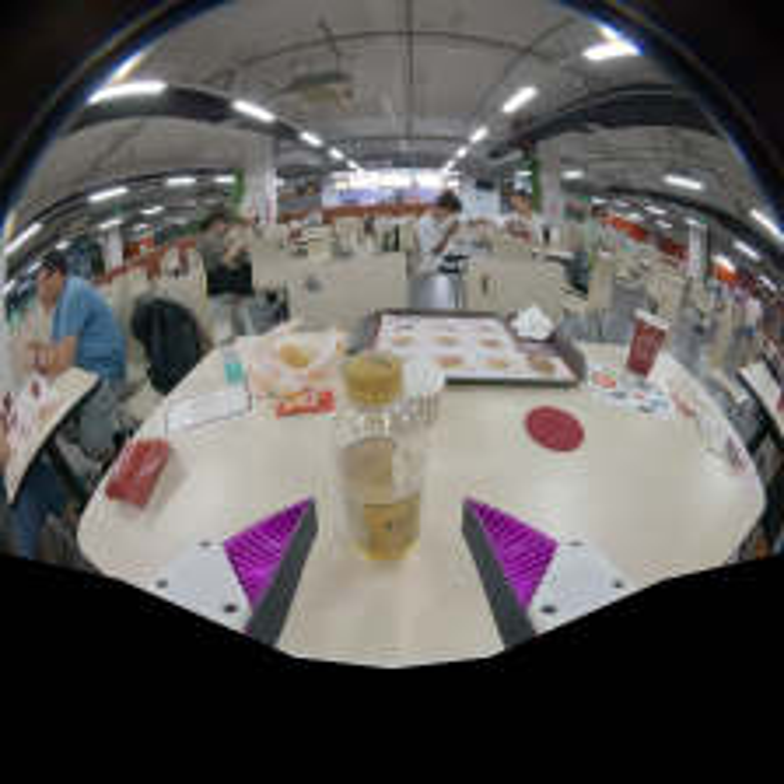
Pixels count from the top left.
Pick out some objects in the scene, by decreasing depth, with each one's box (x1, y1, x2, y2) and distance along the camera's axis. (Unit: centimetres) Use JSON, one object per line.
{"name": "black backpack", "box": [130, 298, 200, 396], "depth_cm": 88.9}
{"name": "crumpled white napkin", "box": [511, 304, 553, 340], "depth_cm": 60.9}
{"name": "black serving tray", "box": [346, 308, 588, 385], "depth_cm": 57.9}
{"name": "small clear bottle", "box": [220, 336, 245, 385], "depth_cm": 46.7}
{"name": "red paper cup", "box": [626, 312, 668, 378], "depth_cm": 43.0}
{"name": "white paper card", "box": [164, 382, 256, 438], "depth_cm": 42.9}
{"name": "red sauce packet", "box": [276, 388, 332, 416], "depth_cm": 42.5}
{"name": "crumpled food wrapper", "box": [252, 318, 346, 399], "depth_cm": 41.5}
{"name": "red coaster", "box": [525, 406, 584, 452], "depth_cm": 38.1}
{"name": "small clear bottle", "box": [332, 350, 427, 560], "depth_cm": 16.5}

